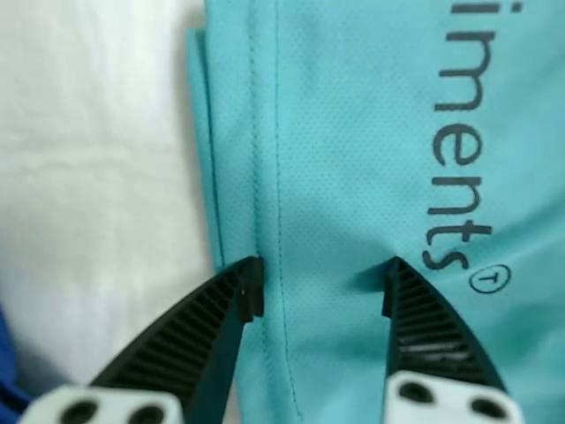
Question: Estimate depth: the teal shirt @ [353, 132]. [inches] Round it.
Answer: 5

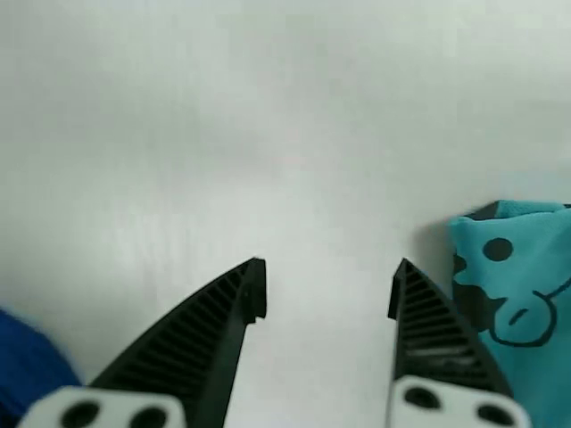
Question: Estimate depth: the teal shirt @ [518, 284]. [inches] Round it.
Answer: 7

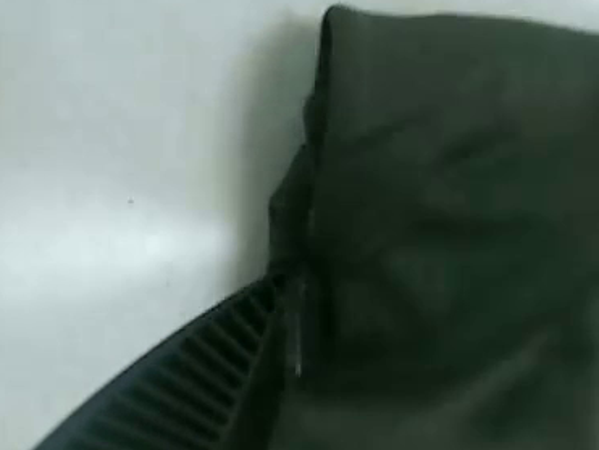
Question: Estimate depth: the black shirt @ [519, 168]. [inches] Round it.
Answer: 5

